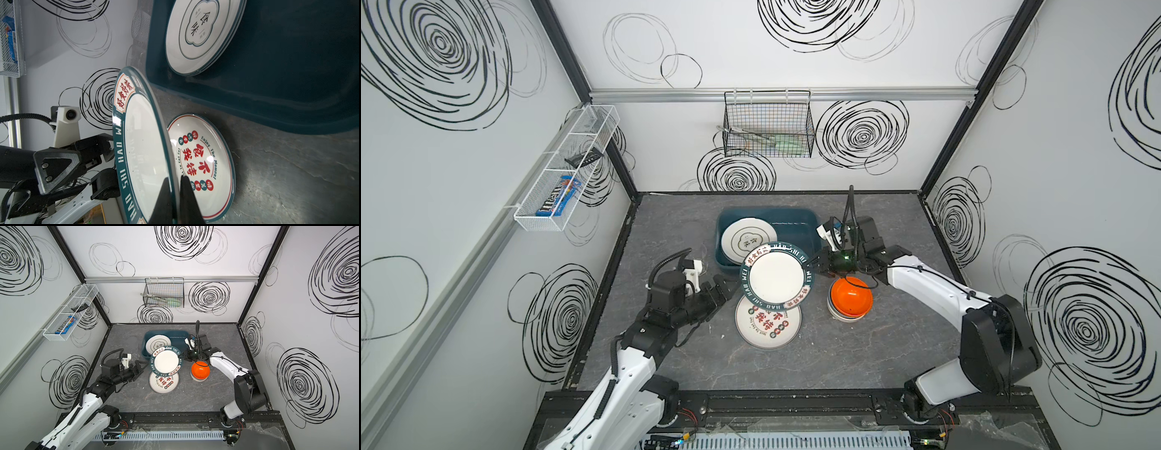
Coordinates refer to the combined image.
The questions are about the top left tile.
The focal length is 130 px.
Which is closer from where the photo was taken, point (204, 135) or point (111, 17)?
point (204, 135)

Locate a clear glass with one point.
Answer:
(140, 25)

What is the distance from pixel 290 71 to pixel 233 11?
110 millimetres

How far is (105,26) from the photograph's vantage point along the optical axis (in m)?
0.57

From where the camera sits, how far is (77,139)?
0.922 ft

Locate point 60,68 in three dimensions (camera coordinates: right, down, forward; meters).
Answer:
(-0.481, -0.170, 0.523)

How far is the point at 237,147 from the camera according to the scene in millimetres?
213

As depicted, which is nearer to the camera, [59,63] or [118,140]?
[118,140]

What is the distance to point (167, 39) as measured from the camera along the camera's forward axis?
309mm

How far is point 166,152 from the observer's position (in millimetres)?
77

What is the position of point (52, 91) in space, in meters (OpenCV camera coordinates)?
(-0.521, -0.080, 0.527)

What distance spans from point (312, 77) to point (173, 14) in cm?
29.1

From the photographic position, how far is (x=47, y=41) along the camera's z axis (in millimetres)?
480

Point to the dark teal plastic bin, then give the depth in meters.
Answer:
(272, 97), 0.172 meters

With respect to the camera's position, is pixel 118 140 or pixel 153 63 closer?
pixel 118 140

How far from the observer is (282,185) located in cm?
16.5

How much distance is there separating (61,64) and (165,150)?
67.8 centimetres

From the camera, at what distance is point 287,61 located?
0.524 feet

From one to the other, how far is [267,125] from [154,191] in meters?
0.14
